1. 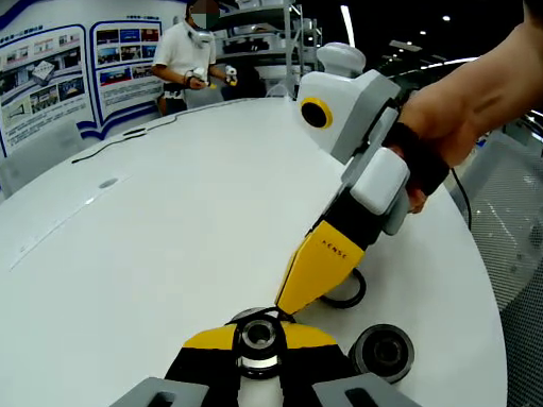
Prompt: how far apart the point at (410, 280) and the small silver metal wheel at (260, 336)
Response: They're about 13.8 cm apart.

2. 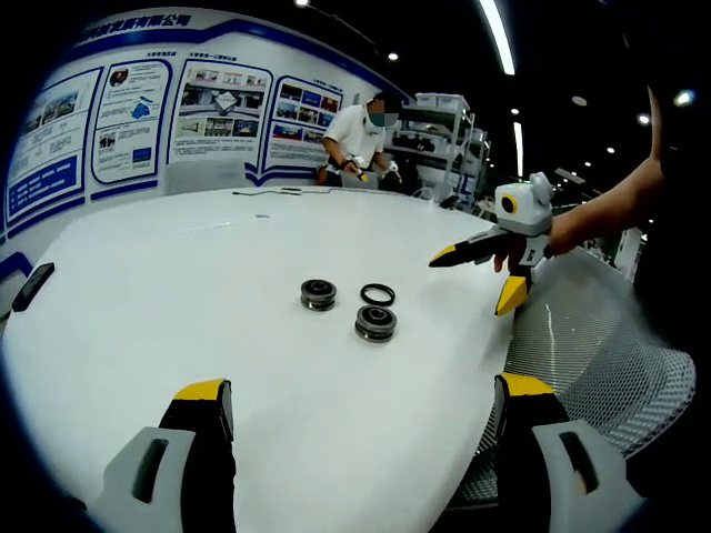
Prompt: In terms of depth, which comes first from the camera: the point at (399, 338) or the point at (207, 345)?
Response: It looks like the point at (207, 345) is nearer.

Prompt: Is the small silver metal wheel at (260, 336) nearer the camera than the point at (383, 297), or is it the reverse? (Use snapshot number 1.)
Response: The small silver metal wheel at (260, 336).

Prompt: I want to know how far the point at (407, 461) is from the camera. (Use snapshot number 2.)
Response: About 11.6 cm from the camera.

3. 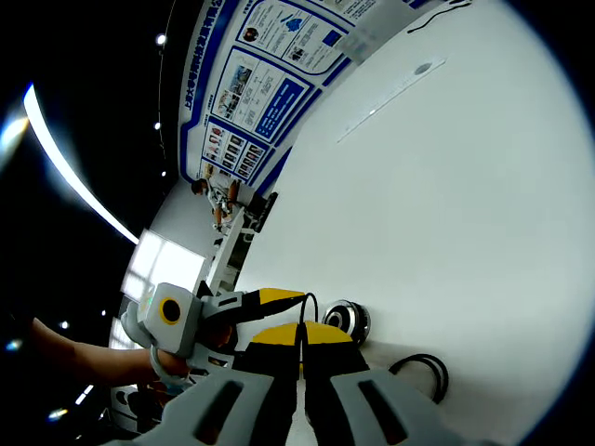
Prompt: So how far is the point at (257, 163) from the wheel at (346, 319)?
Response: I'd say 335.4 cm.

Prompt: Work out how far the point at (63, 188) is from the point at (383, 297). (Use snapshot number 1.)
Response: Straight line: 61.2 cm.

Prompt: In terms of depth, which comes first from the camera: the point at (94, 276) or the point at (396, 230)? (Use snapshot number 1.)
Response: The point at (396, 230), I think.

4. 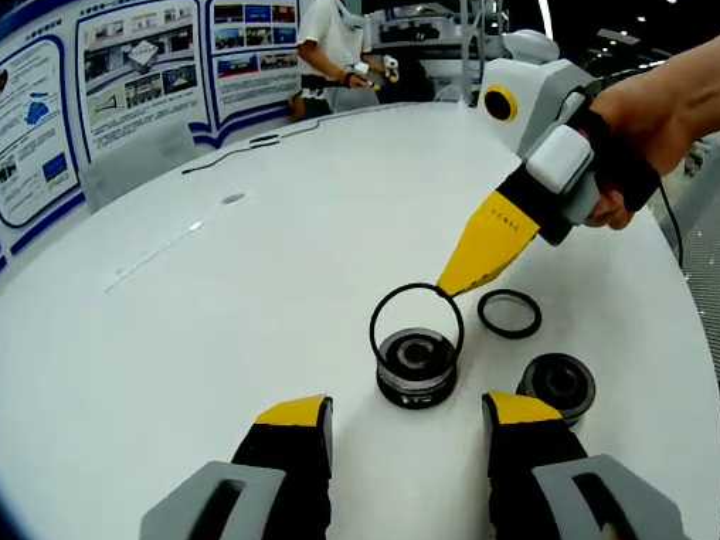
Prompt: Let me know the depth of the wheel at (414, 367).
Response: Around 14.0 cm.

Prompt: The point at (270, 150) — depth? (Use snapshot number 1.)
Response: Approximately 44.4 cm.

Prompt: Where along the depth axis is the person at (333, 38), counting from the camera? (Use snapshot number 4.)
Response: About 114.2 cm.

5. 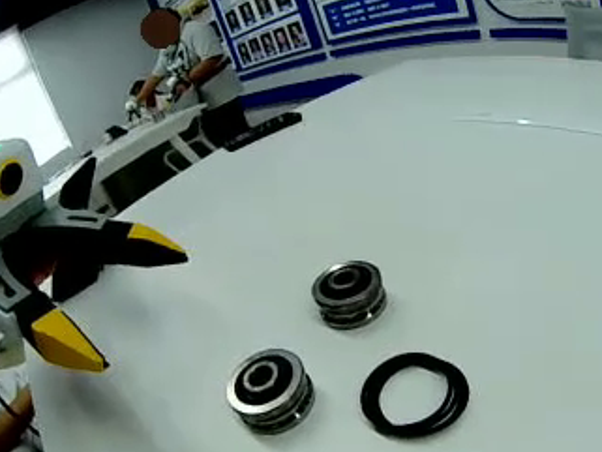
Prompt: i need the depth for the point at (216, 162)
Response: 67.4 cm, roughly.

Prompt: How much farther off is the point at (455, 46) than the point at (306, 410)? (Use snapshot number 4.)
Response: 170.9 cm farther.

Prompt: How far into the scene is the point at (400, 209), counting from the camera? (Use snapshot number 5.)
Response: About 31.6 cm.

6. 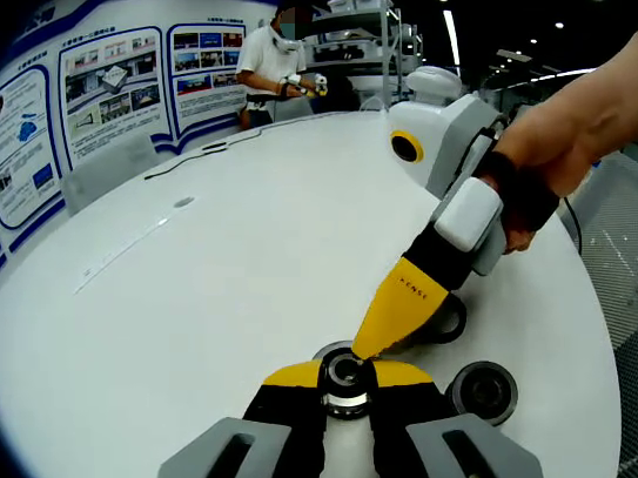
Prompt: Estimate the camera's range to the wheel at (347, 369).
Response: I'd say 11.6 cm.

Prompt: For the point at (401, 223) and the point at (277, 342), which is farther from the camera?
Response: The more distant is the point at (401, 223).

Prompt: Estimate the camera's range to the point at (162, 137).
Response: About 172.1 cm.

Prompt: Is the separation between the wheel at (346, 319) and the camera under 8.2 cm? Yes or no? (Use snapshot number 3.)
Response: No

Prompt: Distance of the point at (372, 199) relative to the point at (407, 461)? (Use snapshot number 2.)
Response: 120.7 cm or so.

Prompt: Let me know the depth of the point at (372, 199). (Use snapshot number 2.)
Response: The camera is 120.8 cm from the point at (372, 199).

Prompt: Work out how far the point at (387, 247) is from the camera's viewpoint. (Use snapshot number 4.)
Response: It's roughly 26.9 cm from the lens.

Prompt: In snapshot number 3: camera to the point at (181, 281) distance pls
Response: 370.4 cm or so.

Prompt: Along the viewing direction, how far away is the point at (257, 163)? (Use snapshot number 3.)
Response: Maybe 317.0 cm.

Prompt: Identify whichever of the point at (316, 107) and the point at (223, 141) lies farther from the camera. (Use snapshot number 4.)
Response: The point at (223, 141), by depth.

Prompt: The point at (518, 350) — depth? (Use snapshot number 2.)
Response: That's 23.7 cm.

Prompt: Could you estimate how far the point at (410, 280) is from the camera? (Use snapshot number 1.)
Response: Roughly 16.3 cm from the viewpoint.

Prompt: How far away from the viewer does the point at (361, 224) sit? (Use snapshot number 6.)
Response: It's roughly 27.1 cm from the lens.

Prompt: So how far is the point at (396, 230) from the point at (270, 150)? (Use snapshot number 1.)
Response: approx 35.8 cm

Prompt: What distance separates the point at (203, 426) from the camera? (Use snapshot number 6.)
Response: I'd estimate 10.3 cm.

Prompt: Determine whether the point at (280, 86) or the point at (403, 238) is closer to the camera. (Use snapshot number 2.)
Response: Looks like the point at (403, 238).

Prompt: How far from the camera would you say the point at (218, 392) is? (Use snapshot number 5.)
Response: The depth is 20.4 cm.

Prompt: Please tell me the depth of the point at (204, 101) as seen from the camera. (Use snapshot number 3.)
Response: Roughly 212.5 cm from the viewpoint.

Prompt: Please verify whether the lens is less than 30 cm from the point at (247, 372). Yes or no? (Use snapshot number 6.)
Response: Yes

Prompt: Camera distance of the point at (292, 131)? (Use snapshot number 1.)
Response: Estimated at 59.5 cm.

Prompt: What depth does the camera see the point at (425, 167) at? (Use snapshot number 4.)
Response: Maybe 45.4 cm.

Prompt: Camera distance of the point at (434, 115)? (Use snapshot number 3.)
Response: Maybe 15.9 cm.

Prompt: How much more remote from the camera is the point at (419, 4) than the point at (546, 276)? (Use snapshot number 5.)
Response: The point at (419, 4) is farther by 191.9 cm.

